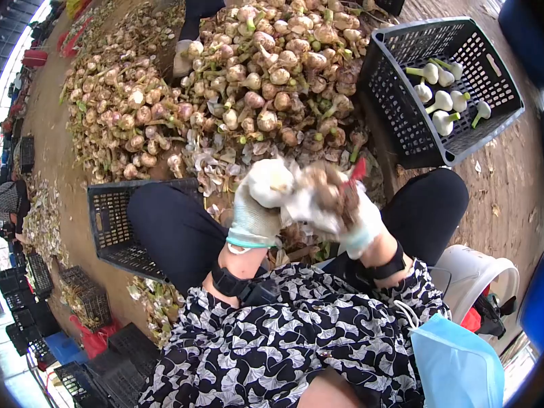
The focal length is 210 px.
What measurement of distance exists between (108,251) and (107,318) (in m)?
0.821

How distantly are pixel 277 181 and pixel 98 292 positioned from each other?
148.2 cm

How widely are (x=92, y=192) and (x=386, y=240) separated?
903 mm

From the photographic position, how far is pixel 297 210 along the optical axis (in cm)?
21.5

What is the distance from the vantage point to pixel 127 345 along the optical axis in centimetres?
71.1

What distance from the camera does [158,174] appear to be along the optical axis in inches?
28.99

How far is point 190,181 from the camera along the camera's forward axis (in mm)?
612

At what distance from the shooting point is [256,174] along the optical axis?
0.266 metres

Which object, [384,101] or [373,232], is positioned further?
[384,101]

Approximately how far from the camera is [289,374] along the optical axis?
150mm

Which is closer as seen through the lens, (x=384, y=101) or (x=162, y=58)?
(x=384, y=101)

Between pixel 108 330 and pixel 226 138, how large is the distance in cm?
146.9

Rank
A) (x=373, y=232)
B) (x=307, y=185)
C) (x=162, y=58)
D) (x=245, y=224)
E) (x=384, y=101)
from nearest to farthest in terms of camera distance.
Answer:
1. (x=307, y=185)
2. (x=373, y=232)
3. (x=245, y=224)
4. (x=384, y=101)
5. (x=162, y=58)

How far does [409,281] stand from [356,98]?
520mm

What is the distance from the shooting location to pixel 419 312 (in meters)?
0.220

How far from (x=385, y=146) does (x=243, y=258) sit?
477 mm

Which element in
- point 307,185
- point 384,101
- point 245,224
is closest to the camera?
point 307,185

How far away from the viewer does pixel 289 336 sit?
7.75 inches

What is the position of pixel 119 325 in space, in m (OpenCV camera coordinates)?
(-1.002, 0.831, 0.938)

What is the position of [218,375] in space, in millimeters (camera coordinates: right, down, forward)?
(-49, 168, 148)

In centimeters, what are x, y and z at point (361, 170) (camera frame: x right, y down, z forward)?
(27.2, -10.0, 59.1)

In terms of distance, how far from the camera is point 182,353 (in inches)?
7.52
